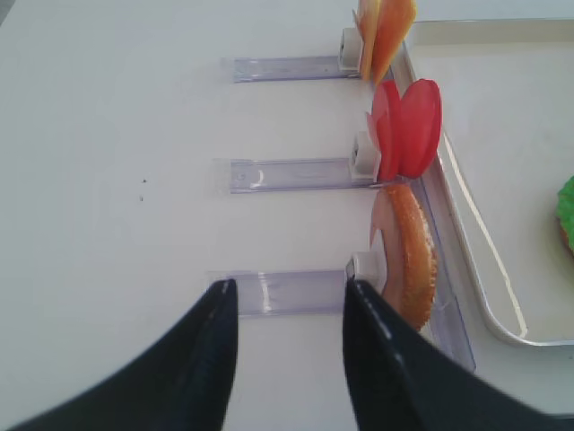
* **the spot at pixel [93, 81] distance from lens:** 0.477 m
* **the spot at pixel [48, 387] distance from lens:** 0.294 m
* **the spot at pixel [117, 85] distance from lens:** 0.473 m
